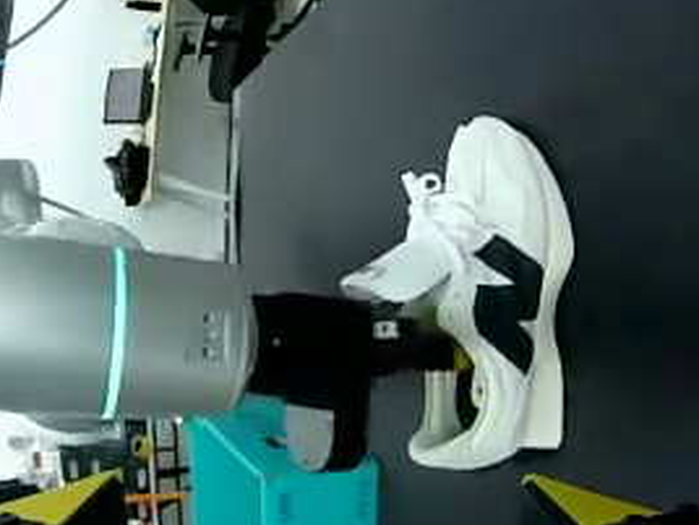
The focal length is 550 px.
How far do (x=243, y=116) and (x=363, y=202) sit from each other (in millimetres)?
610

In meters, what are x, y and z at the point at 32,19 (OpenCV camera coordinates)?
(-2.000, -1.574, 2.852)

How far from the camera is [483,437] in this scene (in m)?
0.397

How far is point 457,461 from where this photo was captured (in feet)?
1.327

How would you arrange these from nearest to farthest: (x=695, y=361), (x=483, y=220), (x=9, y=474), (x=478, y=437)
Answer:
1. (x=695, y=361)
2. (x=478, y=437)
3. (x=483, y=220)
4. (x=9, y=474)

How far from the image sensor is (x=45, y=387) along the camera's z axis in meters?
0.242

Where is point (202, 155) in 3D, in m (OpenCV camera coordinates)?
(-0.939, -0.690, 3.399)

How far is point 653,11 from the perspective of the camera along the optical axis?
33.7 centimetres

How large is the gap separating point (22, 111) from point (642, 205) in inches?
136.57

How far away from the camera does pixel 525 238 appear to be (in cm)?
41.3

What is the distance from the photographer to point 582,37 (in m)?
0.401

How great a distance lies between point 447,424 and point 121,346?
28.8cm

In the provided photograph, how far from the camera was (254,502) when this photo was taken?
98.3 cm

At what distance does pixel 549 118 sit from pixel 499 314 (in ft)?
0.578

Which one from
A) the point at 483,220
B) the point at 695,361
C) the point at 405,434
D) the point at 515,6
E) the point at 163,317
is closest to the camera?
the point at 163,317

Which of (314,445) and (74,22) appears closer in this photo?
(314,445)

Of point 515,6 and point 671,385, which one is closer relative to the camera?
point 671,385

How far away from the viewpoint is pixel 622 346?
371mm

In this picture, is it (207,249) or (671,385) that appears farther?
(207,249)

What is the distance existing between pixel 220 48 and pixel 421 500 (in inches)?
95.29

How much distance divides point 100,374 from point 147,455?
293.7cm

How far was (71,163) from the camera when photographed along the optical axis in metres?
3.018

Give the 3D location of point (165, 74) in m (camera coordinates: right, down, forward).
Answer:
(-1.136, -1.182, 3.169)
